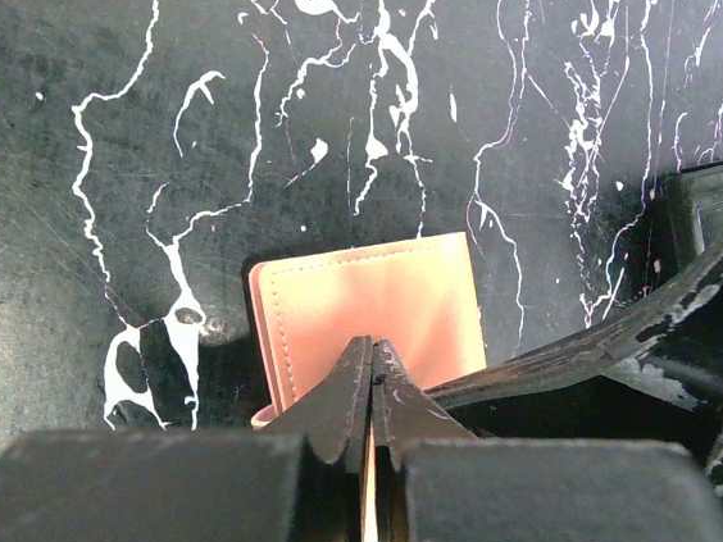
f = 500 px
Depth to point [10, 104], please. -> about 12.4 centimetres
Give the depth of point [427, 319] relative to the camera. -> about 16.5 centimetres
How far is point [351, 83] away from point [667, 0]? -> about 20.3 centimetres
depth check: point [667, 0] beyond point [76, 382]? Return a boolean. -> true
